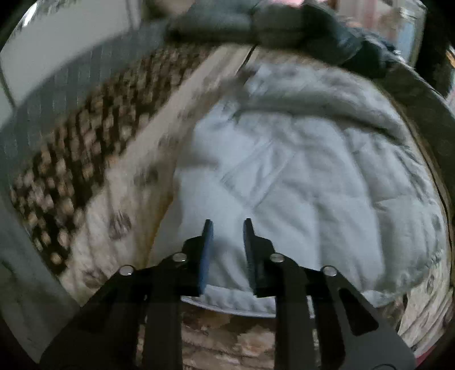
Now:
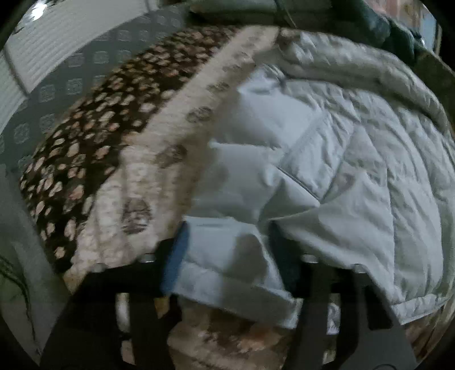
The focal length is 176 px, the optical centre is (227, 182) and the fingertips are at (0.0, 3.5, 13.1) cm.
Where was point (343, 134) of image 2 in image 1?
[279, 160]
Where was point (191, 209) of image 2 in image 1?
[162, 221]
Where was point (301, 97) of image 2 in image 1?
[249, 130]
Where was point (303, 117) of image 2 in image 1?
[244, 150]
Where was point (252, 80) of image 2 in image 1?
[210, 115]
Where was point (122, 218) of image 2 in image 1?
[109, 228]
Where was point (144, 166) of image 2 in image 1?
[124, 185]
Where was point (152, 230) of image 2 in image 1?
[132, 237]
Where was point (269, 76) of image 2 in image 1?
[225, 110]
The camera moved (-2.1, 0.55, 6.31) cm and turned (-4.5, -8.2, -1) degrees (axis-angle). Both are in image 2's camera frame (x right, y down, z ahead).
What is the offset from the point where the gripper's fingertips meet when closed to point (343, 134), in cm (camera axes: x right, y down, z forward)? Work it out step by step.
Match in image 1: (279, 160)
Lens distortion: too large to triangulate
Estimated depth ~ 14.6 cm
Right of the camera ~ 11.8 cm
Down from the camera ~ -4.9 cm
From the fingertips = (right, down, depth) - fingertips = (11.8, -4.9, 14.6) - (0.0, 3.5, 13.1) = (11.8, -8.4, 1.5) cm
Between the fingers? no
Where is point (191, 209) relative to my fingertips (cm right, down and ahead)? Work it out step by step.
Match in image 1: (162, 221)
Lens distortion: small
Without the rotation = (162, 221) rotated by (4.5, 8.2, 1) degrees = (190, 205)
Disparity in y = 205 - 209 = -4 px, too small to triangulate
Estimated depth ~ 14.8 cm
Right of the camera = (x - centre x) * depth / focal length = (191 - 227) * 14.8 / 176 = -3.0 cm
Down from the camera = (y - centre y) * depth / focal length = (209 - 182) * 14.8 / 176 = 2.3 cm
From the fingertips = (right, down, depth) - fingertips = (-3.0, 2.3, 14.8) - (0.0, 3.5, 13.1) = (-3.0, -1.2, 1.7) cm
Between the fingers? no
